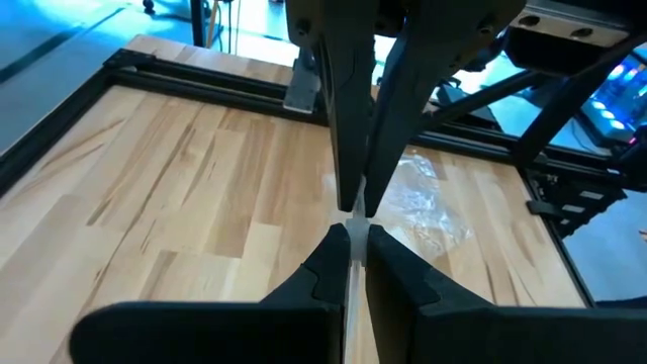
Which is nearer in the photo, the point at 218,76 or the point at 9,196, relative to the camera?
the point at 9,196

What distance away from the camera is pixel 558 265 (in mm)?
463

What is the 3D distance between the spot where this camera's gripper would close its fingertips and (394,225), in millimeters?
353

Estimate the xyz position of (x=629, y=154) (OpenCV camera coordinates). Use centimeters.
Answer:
(58.2, -5.8, 62.1)

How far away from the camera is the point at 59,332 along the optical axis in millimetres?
286

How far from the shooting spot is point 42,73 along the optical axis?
5.630 feet

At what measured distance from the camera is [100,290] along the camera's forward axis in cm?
31.7

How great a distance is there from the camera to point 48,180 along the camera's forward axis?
0.388 metres

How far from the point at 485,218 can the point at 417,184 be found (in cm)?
11.5

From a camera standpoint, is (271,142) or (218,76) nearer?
(271,142)

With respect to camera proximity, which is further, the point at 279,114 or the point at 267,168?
the point at 279,114

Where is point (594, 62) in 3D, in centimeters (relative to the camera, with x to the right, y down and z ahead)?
(11.1, -5.0, 13.3)

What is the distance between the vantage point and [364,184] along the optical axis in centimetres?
10.7

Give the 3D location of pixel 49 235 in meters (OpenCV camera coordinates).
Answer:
(-0.294, 0.054, 0.343)

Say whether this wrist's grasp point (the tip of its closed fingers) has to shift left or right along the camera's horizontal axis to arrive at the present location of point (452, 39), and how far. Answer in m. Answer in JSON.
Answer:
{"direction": "right", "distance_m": 0.029}

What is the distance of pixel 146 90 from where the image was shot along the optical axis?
1.780ft

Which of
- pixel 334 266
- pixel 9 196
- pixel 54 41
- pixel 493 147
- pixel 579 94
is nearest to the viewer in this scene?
pixel 334 266

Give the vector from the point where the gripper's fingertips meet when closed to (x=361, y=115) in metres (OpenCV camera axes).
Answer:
(0.001, -0.041, -0.006)

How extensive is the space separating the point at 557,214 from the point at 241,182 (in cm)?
50.3

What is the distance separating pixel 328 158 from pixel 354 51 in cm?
41.8

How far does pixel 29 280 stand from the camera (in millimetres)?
310

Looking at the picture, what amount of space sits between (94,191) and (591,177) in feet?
2.671

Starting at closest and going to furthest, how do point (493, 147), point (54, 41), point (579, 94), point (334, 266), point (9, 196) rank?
point (334, 266), point (9, 196), point (579, 94), point (493, 147), point (54, 41)

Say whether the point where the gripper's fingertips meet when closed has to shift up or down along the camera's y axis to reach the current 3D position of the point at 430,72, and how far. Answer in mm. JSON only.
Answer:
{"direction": "up", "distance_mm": 55}

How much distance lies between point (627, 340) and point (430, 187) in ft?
1.655

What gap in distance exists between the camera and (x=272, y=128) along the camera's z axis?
0.543 m

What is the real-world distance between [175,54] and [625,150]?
893 mm
